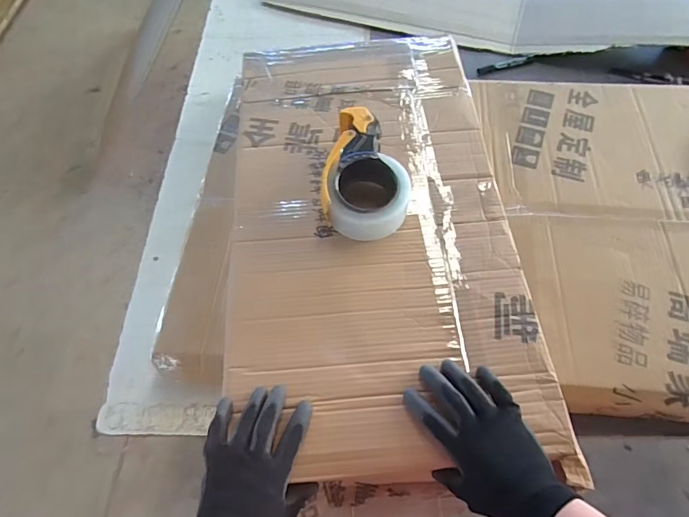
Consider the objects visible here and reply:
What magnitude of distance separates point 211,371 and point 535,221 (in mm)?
515

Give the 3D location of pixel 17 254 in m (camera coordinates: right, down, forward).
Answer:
(-1.321, -0.016, 1.715)

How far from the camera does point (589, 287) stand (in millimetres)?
580

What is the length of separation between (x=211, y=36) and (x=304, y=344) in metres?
0.841

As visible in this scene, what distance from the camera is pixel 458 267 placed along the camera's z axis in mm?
535

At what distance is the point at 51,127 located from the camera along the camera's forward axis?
1.902m

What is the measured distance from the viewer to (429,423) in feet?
1.422

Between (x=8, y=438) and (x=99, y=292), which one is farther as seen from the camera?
(x=99, y=292)

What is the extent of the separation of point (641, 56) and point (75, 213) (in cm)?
174.9

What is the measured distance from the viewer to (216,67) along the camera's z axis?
94.7cm

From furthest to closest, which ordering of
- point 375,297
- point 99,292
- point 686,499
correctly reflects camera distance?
point 99,292, point 686,499, point 375,297

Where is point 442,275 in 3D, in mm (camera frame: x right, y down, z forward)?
(123, 22, 532)

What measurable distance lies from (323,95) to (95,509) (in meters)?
1.236

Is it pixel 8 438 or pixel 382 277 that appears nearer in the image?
pixel 382 277

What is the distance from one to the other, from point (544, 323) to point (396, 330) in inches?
8.26

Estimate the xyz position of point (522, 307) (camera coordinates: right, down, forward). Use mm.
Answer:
(214, 59, 510)

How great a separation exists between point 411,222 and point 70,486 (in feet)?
4.148

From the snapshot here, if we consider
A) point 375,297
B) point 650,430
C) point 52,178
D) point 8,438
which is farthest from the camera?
point 52,178

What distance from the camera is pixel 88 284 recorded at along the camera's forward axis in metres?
1.526

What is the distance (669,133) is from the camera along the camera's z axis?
714 mm

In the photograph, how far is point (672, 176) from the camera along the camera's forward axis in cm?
67.2

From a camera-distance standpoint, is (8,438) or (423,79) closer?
(423,79)

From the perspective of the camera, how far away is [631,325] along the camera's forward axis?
1.819ft
